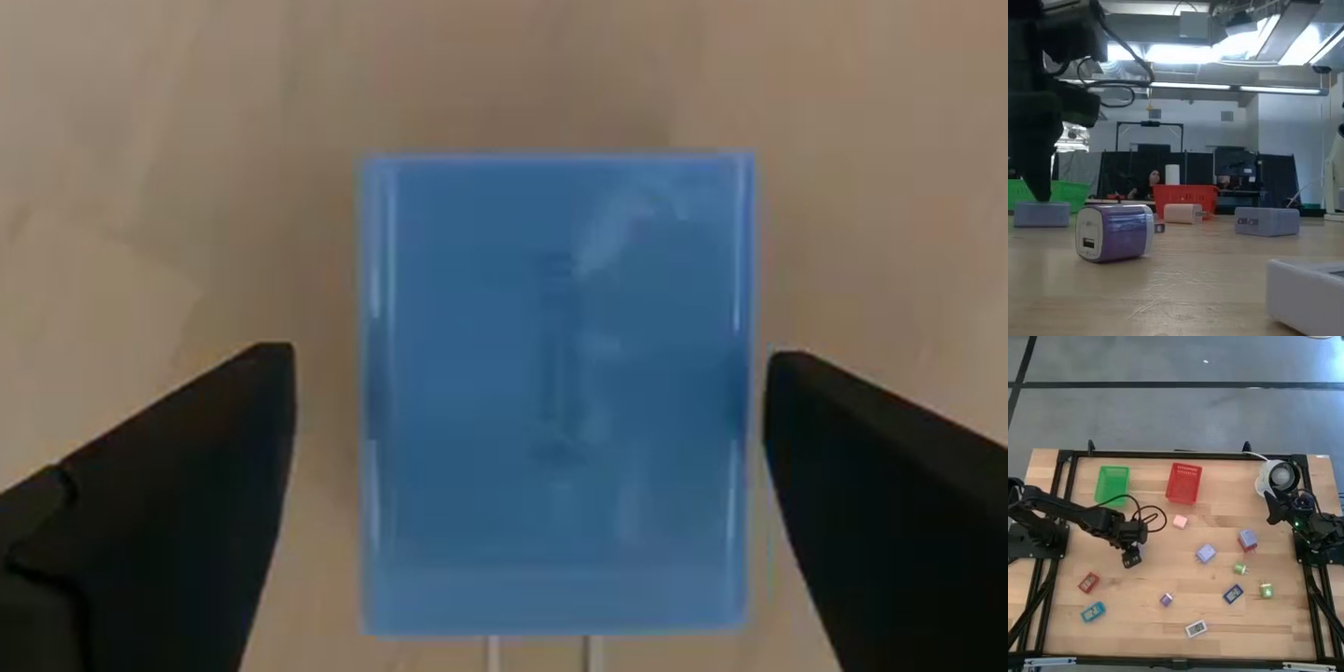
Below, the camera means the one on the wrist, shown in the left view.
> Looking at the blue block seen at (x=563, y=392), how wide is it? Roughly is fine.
4 cm
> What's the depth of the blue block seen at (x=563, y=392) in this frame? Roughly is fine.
11 cm
